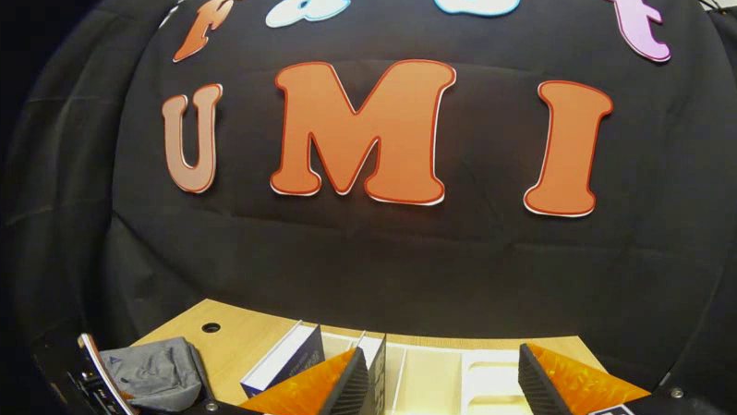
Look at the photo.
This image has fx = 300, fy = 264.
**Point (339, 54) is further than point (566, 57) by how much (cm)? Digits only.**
13.7

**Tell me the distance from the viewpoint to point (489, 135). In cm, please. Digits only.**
51.2

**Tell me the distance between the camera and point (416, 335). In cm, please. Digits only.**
67.5

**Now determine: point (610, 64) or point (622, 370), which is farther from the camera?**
point (622, 370)

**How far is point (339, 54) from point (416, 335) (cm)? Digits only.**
76.7

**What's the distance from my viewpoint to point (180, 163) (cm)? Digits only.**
73.4

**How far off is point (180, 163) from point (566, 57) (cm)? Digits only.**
99.8

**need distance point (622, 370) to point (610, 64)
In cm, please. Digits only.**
96.4

